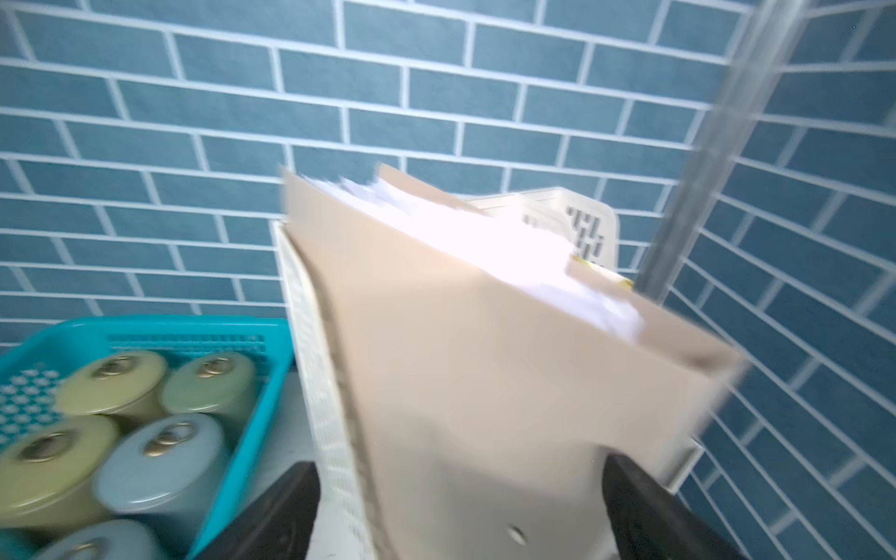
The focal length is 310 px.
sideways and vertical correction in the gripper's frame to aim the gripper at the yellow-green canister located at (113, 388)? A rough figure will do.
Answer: Move the gripper 34 cm to the left and 14 cm down.
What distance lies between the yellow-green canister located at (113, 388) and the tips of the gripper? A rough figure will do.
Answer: Something like 41 cm.
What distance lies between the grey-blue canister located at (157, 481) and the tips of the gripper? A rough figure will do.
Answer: Something like 31 cm.
